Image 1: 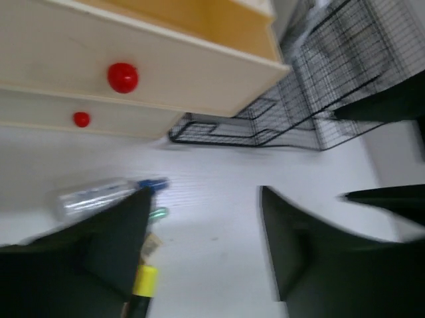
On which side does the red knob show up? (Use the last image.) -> Left
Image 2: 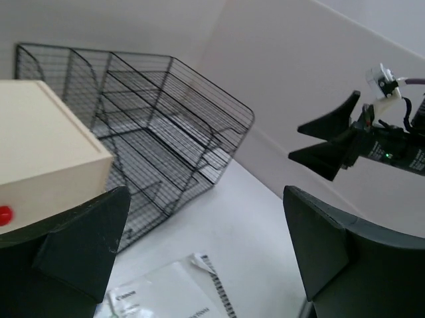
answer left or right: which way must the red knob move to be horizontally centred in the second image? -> Right
